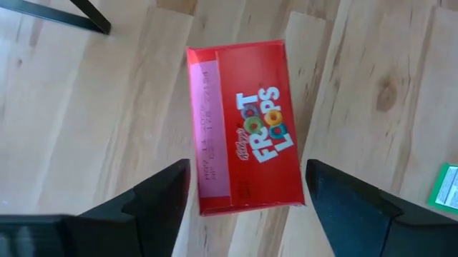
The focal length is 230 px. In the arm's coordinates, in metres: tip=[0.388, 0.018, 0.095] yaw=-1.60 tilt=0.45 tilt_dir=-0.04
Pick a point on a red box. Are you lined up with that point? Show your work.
Red box: at (245, 140)
Where the gripper would land: (252, 170)
Offset right in the image ≈ -0.004 m
Offset up in the image ≈ 0.014 m
Image right, in the arm's axes = (cos(yaw), sin(yaw)) = (cos(-1.60), sin(-1.60)) = (-0.029, -1.000)
Image up, in the arm's axes = (-sin(yaw), cos(yaw)) = (1.000, -0.029)
Move = offset right × image right + offset up × image up = -0.004 × (-0.029, -1.000) + 0.014 × (1.000, -0.029) = (0.014, 0.004) m
New position = tip + move = (0.388, 0.018) + (0.014, 0.004) = (0.402, 0.022) m
Distance to move = √(0.014² + 0.004²) = 0.015 m
Lined up (within 0.02 m)? 0.015 < 0.02, so yes
